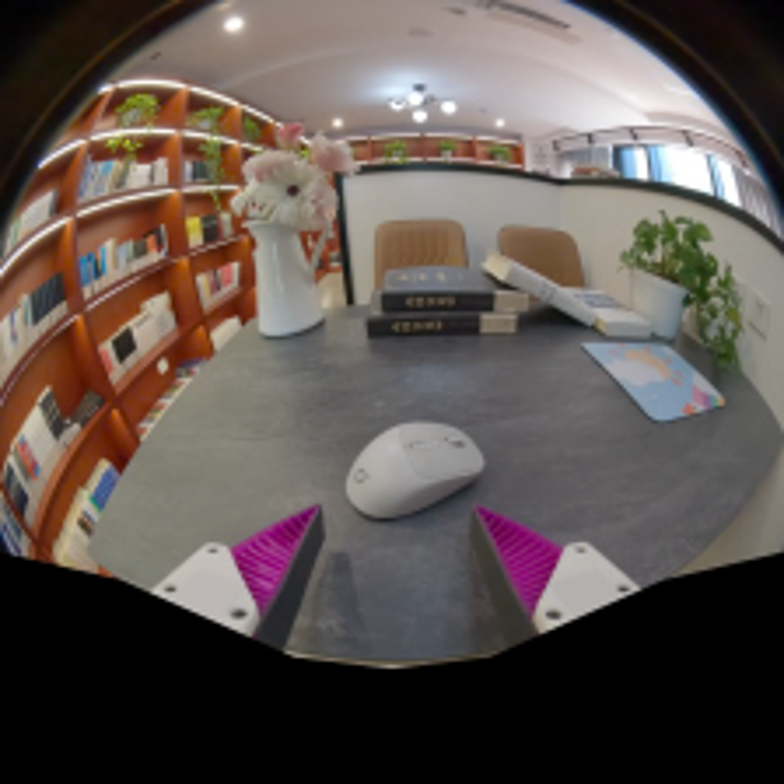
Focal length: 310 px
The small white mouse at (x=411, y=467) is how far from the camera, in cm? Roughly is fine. 20
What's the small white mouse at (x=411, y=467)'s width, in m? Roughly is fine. 0.06
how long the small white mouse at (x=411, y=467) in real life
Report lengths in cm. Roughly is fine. 10
